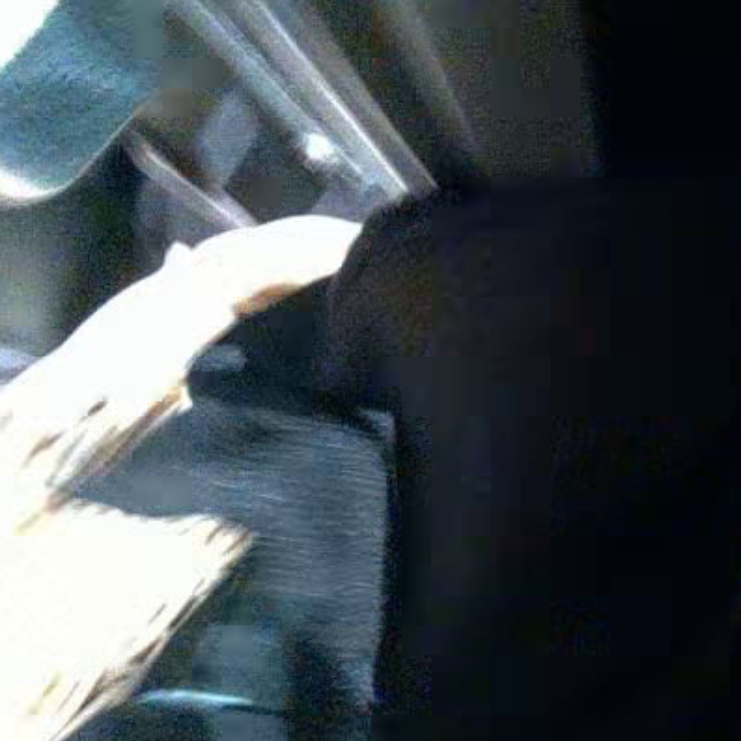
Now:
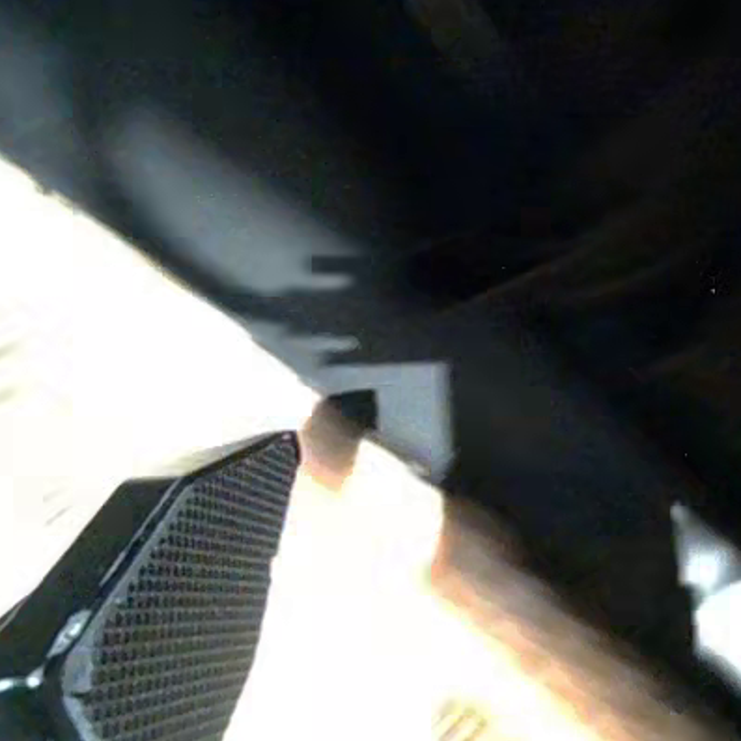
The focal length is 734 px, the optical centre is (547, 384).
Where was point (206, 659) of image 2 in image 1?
on the gripper
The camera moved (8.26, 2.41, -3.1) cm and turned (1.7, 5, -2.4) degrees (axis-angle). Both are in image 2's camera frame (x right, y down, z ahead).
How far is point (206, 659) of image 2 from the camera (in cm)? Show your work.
Same point in image 1: it moves with the camera, so can't triangulate
Estimated depth ≈ 8.1 cm
